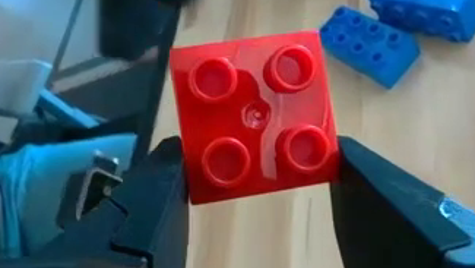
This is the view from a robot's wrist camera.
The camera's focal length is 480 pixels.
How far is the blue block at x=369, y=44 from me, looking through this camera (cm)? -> about 30.4 cm
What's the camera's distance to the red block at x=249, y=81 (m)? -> about 0.095 m
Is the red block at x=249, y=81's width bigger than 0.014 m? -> yes
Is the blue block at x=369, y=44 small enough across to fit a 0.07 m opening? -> yes
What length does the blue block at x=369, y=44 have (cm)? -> about 6.3 cm
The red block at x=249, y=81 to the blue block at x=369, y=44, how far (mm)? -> about 227 mm
